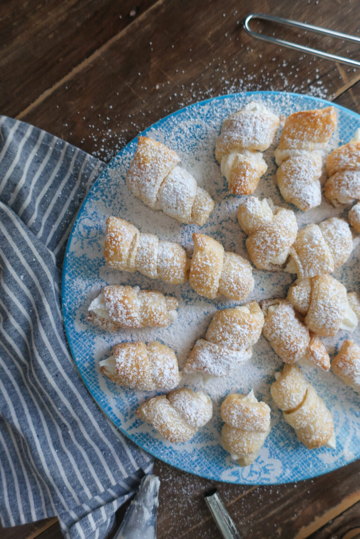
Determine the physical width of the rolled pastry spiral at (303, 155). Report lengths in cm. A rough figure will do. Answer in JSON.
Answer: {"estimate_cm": 3}
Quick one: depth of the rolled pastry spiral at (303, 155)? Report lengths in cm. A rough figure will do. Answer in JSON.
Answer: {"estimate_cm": 29}
